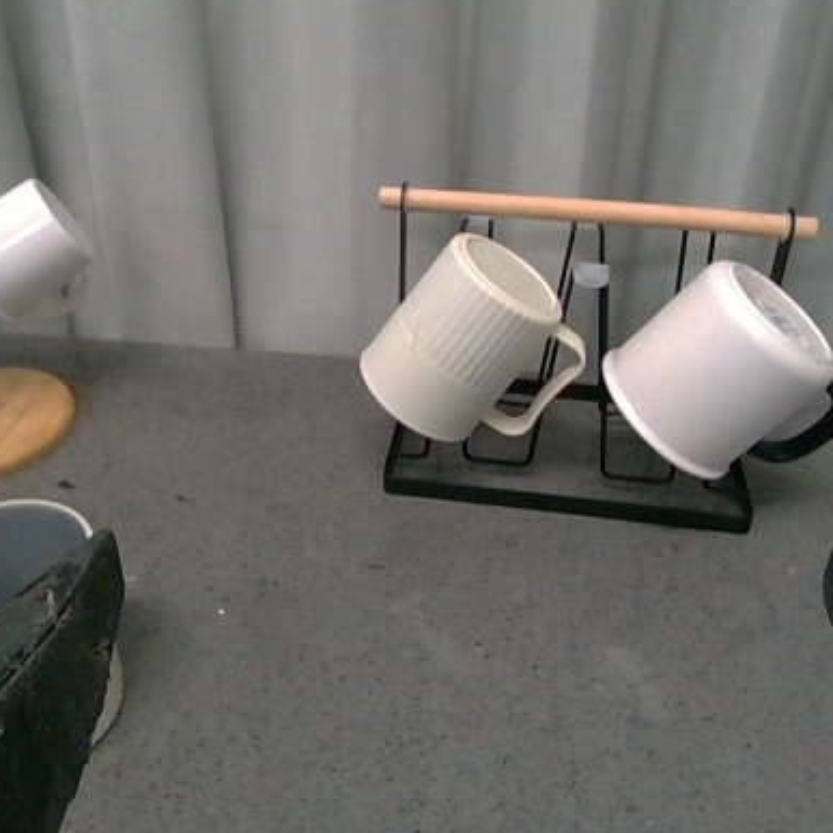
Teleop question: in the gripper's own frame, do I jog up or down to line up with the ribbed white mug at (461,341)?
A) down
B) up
A) down
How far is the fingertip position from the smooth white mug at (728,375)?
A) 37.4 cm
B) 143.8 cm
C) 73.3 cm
A) 37.4 cm
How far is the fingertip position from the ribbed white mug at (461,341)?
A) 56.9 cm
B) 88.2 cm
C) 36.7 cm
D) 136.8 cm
C) 36.7 cm
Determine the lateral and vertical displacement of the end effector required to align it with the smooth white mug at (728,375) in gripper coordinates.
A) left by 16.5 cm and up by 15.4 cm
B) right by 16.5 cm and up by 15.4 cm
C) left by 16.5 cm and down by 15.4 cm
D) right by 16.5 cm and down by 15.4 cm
D) right by 16.5 cm and down by 15.4 cm
